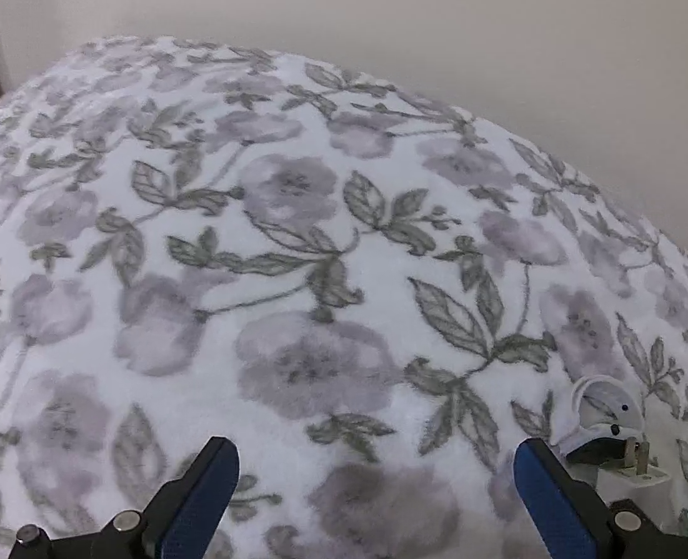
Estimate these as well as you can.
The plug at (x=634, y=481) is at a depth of 0.114 meters.
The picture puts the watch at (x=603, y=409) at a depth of 0.179 meters.
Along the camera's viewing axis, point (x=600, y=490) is 0.132 meters out.
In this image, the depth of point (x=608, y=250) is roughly 0.257 meters.
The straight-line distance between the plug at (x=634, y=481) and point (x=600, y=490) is 0.022 meters.
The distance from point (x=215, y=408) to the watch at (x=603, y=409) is 0.213 meters.
